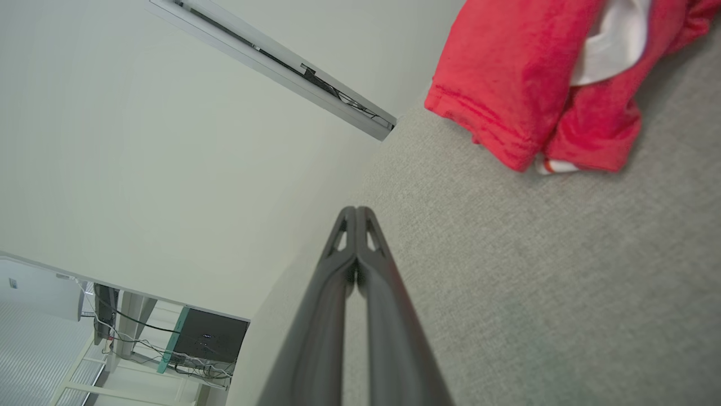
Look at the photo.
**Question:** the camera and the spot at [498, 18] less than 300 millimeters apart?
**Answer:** yes

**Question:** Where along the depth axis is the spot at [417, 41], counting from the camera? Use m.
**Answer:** 0.577 meters

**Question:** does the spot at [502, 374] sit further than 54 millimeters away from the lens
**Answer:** yes

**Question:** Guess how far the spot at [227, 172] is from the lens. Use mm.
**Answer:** 753 millimeters

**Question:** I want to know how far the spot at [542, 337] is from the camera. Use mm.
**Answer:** 121 millimeters

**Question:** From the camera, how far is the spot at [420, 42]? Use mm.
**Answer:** 579 millimeters

